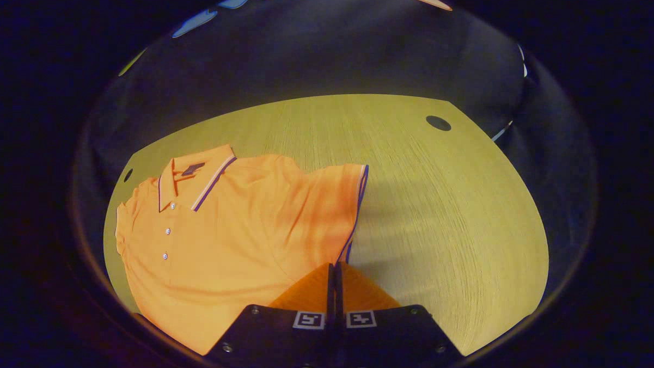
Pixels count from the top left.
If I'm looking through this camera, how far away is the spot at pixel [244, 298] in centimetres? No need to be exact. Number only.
12

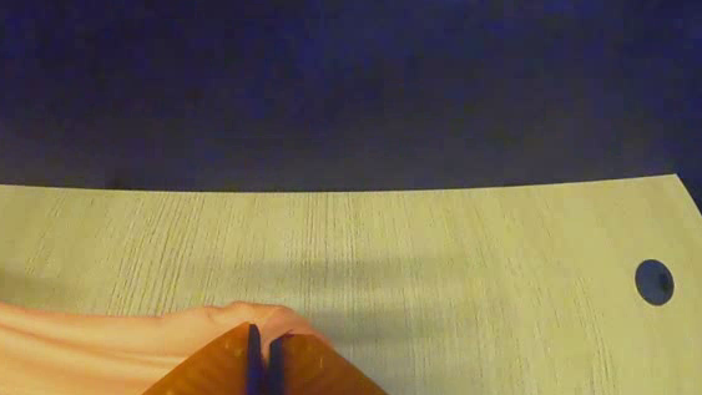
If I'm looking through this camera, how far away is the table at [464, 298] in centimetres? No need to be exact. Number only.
29

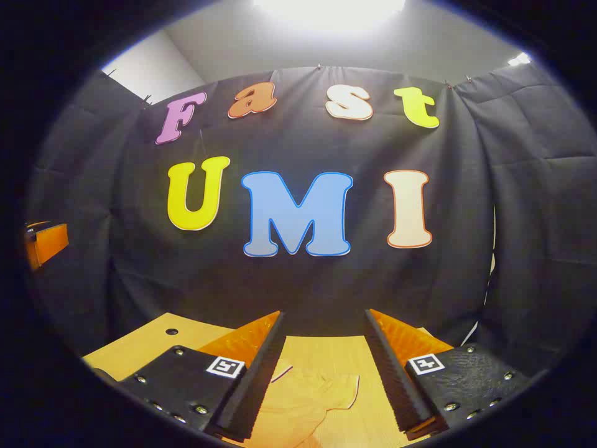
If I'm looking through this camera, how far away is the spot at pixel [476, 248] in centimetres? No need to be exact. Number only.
52

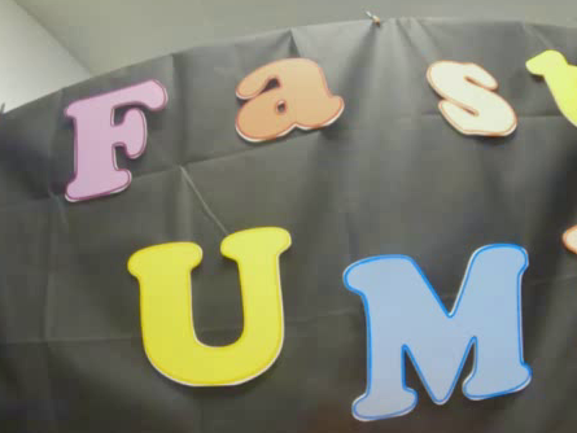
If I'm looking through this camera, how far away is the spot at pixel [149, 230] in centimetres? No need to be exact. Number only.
91

